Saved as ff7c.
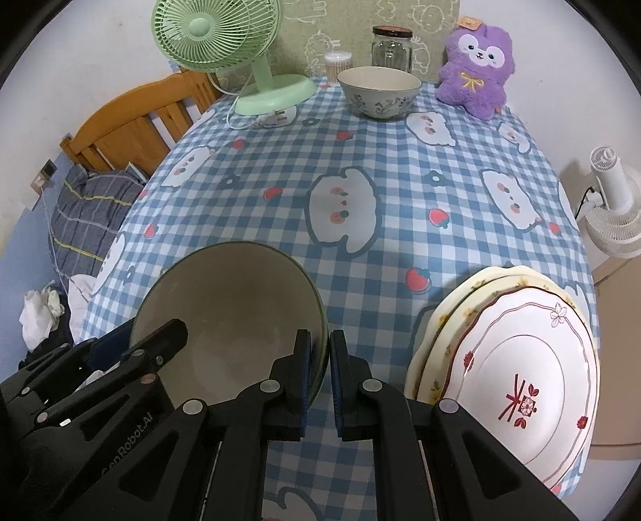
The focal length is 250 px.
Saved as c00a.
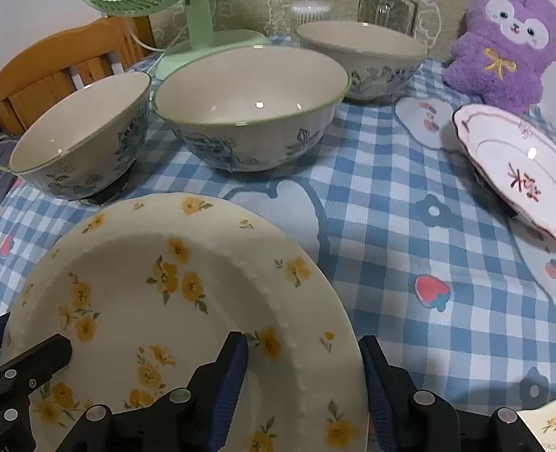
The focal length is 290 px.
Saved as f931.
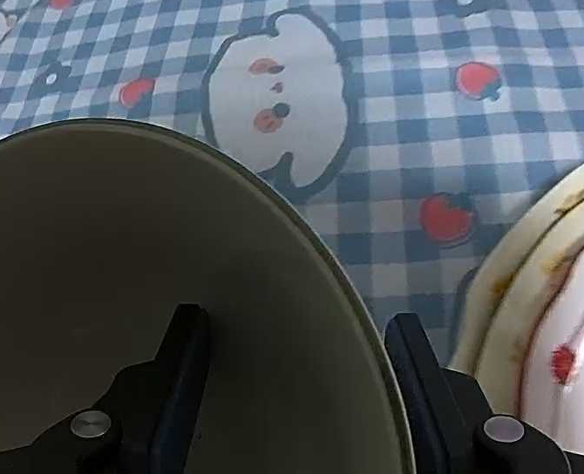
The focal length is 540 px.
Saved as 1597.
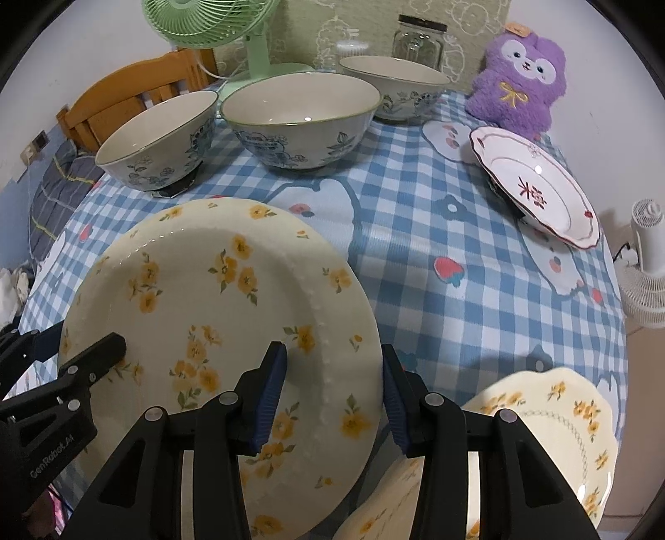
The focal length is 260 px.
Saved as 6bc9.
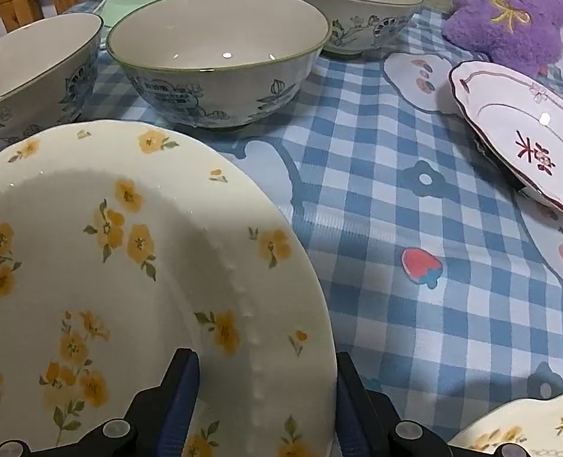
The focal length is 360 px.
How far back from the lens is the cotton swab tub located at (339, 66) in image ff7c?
0.345 m.
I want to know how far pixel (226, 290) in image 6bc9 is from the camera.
0.117 m.
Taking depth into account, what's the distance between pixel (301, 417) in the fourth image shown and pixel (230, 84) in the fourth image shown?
0.464 m.
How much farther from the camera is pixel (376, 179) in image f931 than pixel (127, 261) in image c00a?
0.098 m.
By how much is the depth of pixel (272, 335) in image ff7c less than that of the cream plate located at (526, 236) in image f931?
0.029 m.
